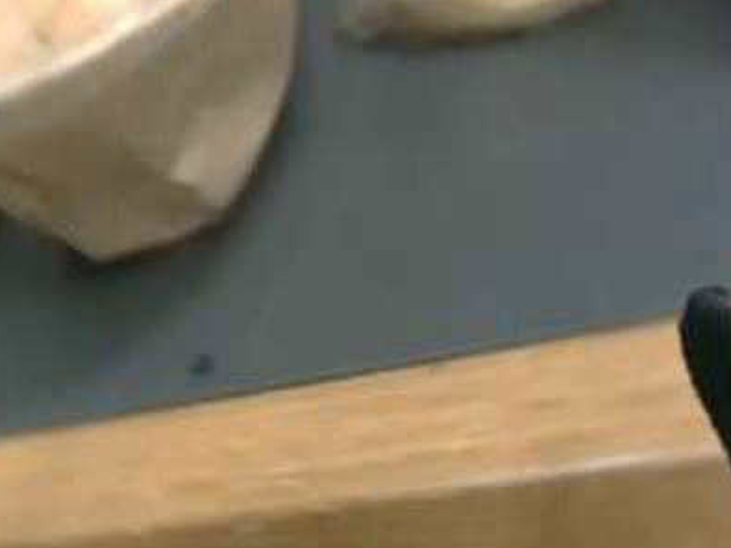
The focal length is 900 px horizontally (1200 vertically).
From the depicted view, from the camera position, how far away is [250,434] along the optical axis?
188 millimetres

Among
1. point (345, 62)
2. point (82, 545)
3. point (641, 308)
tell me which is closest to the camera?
point (82, 545)

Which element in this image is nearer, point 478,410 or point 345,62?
point 478,410

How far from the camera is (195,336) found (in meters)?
0.211

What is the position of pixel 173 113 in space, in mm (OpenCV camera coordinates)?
(-48, -30, 220)

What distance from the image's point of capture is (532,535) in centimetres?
18.3

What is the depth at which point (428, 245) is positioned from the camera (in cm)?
23.7

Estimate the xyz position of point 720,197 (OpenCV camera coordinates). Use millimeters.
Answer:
(92, -15, 250)

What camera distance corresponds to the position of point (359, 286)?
225 millimetres

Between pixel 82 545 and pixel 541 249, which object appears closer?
pixel 82 545

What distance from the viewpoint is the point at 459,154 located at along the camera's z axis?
10.61 inches

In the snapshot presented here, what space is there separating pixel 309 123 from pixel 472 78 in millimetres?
57

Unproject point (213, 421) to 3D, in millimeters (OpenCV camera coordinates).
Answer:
(-33, 24, 191)

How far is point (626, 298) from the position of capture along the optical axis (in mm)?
221

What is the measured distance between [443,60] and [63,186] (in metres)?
0.148

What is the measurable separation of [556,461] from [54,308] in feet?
0.401

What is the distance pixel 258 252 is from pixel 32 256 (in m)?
0.063

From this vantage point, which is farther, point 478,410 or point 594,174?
point 594,174

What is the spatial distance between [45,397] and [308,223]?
0.081 meters

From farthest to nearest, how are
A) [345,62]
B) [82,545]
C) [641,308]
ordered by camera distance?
[345,62]
[641,308]
[82,545]

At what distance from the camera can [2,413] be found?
0.633 feet

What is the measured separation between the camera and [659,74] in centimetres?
30.0

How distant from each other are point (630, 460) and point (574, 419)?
0.041 ft
